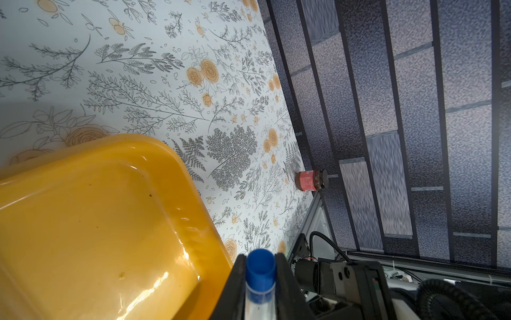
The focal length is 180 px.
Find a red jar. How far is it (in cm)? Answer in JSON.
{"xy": [311, 180], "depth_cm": 50.7}
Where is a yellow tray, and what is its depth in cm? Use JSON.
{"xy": [112, 249], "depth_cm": 18.5}
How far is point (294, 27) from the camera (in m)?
0.530
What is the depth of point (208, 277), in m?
0.255
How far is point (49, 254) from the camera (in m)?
0.152
